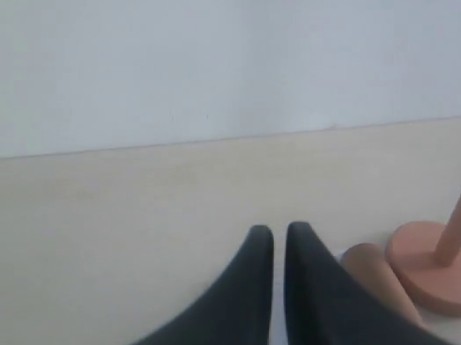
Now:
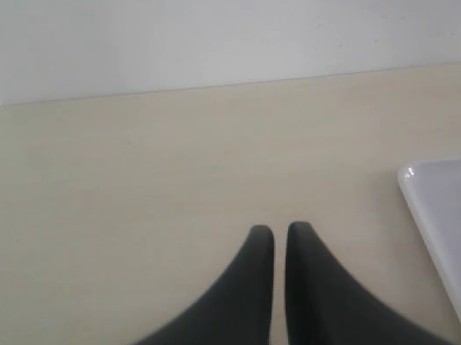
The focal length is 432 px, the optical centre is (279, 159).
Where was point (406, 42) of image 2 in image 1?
[235, 118]
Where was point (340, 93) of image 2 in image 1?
[171, 170]
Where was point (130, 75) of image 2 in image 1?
out of view
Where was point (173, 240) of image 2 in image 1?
out of view
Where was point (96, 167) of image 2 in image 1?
out of view
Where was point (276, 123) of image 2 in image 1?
[101, 214]
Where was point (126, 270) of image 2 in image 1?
out of view
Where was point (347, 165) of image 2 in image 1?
[172, 272]
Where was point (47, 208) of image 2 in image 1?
out of view
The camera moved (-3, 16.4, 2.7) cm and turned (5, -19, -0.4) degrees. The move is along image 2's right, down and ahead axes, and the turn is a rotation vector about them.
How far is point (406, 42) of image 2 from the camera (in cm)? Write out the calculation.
Same point in image 1: (235, 118)
Lens distortion: small
With the camera's turn undone = (235, 118) rotated by (-5, 19, 0.4) degrees = (380, 156)
Parallax in y = 156 - 42 = 114 px
Pixels from centre = 156 - 159 = -3 px
Depth = (focal length × move down - pixels from centre × move ahead) / parallax = (432 × 16.4 - (-3) × 2.7) / 114 = (7084.8 - (-8.1)) / 114 = 7092.9 / 114 = 62.2 cm
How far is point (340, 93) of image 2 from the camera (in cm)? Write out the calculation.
Same point in image 1: (171, 170)
Lens distortion: small
With the camera's turn undone = (171, 170) rotated by (-5, 19, 0.4) degrees = (316, 207)
Parallax in y = 207 - 93 = 114 px
Pixels from centre = 207 - 159 = 48 px
Depth = (focal length × move down - pixels from centre × move ahead) / parallax = (432 × 16.4 - 48 × 2.7) / 114 = (7084.8 - 129.6) / 114 = 6955.2 / 114 = 61.0 cm
